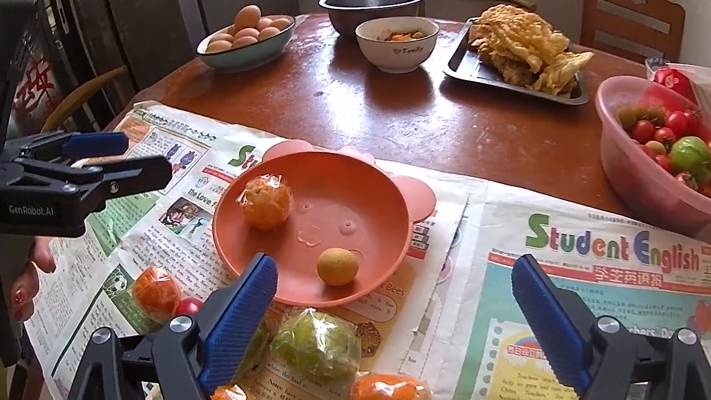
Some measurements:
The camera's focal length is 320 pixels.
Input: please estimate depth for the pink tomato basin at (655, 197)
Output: roughly 20.3 centimeters
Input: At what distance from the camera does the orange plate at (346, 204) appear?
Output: roughly 25.8 centimeters
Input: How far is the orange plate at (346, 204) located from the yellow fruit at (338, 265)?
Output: roughly 7.2 centimeters
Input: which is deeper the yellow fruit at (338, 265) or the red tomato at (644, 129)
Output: the red tomato
